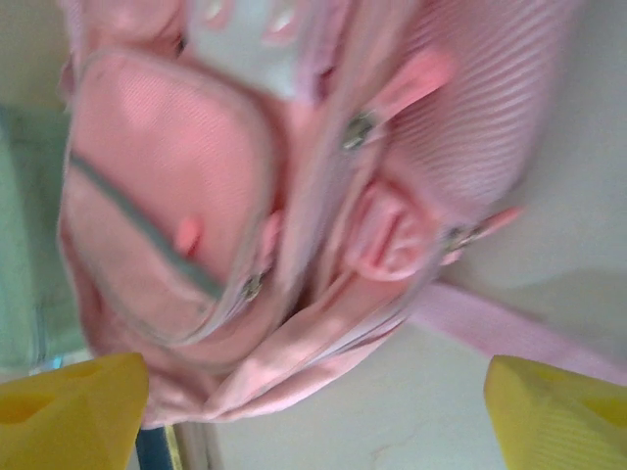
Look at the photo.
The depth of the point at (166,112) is 0.219m.
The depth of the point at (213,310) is 0.192m.
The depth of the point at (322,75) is 0.148m.
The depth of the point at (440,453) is 0.192m.
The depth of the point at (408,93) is 0.125m.
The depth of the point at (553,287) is 0.154m.
